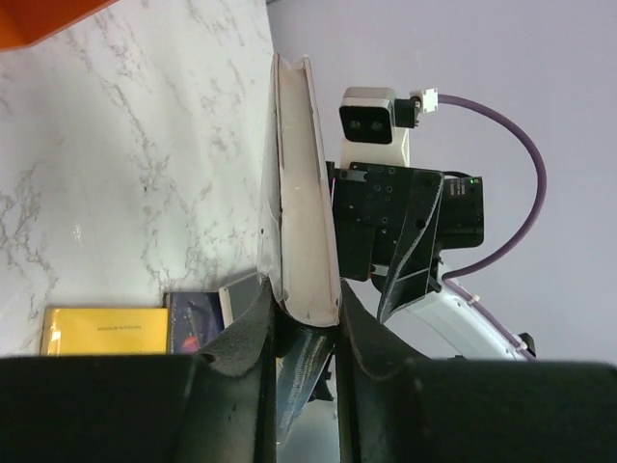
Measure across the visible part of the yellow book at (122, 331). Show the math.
True size: about 14.5 cm
Edge pixels: (43, 331), (167, 331)
Apparent size = 167 - 43 = 124 px
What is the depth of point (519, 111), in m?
0.718
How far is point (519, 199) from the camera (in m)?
0.750
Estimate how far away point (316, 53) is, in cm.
85.2
